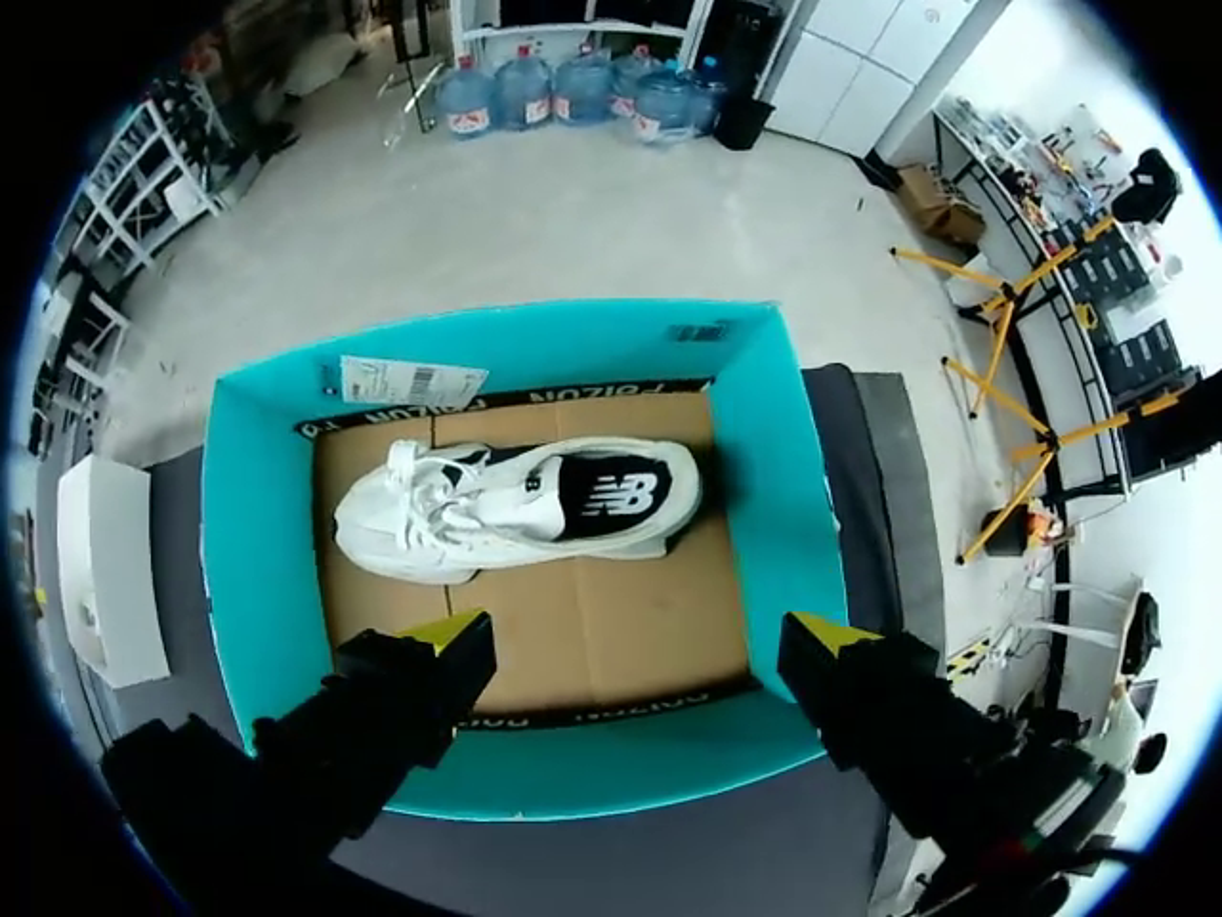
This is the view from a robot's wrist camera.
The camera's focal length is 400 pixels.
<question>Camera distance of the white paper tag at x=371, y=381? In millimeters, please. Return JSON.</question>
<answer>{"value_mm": 235}</answer>
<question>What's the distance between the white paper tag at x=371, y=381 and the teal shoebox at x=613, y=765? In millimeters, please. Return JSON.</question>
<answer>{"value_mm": 306}</answer>
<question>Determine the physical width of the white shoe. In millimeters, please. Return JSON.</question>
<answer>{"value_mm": 72}</answer>
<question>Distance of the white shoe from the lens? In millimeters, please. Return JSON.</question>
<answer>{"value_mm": 234}</answer>
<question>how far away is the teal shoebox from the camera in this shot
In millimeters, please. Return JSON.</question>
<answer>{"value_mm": 203}</answer>
